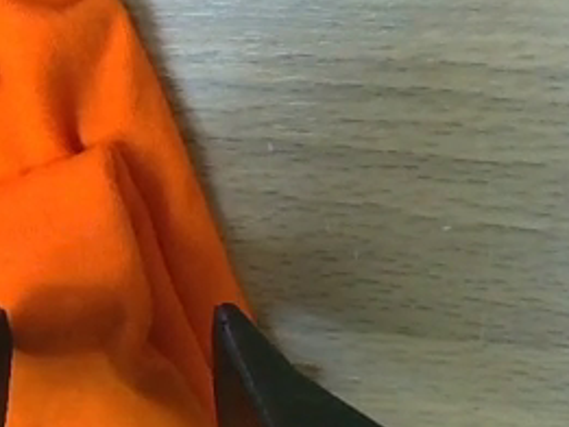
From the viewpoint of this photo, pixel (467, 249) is 15 cm away.
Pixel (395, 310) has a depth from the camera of 16 cm.
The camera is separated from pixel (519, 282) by 15 cm.
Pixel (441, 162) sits 15 cm from the camera.
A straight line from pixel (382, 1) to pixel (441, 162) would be 3 cm long.
